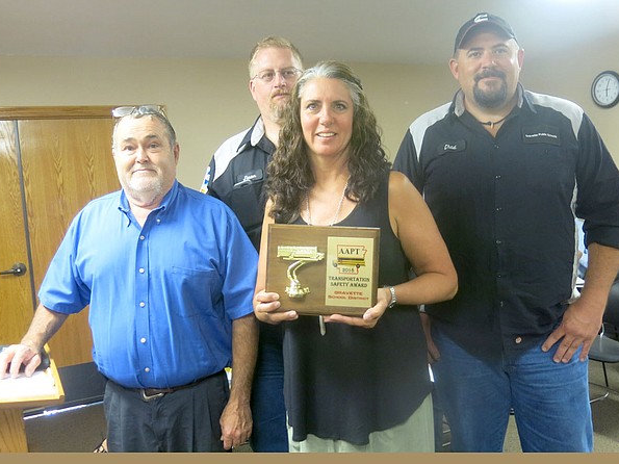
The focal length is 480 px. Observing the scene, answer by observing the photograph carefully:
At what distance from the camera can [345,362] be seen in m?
0.88

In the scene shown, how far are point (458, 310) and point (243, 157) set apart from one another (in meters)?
0.57

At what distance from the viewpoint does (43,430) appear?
126 cm

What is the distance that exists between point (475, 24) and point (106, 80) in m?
0.75

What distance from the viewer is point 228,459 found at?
2.78 feet

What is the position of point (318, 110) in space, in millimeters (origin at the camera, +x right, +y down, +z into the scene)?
(16, -209, 832)

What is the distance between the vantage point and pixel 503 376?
1.00 metres

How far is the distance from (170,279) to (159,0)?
0.57m

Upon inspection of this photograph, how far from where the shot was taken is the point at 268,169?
94cm

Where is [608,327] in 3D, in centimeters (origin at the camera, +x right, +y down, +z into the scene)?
(103, 33, 169)

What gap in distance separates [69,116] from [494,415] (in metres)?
1.11

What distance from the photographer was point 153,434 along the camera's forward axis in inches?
37.2

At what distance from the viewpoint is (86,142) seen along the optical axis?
1120 millimetres

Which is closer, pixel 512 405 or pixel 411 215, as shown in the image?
pixel 411 215

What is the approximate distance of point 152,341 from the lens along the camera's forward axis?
0.92 metres

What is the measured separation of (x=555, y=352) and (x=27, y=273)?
1.21 metres

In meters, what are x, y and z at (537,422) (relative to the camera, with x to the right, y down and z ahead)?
(0.46, 0.39, 0.99)

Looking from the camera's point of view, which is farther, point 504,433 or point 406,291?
point 504,433

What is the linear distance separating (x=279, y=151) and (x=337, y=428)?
0.52 m

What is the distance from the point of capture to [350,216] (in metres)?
0.84
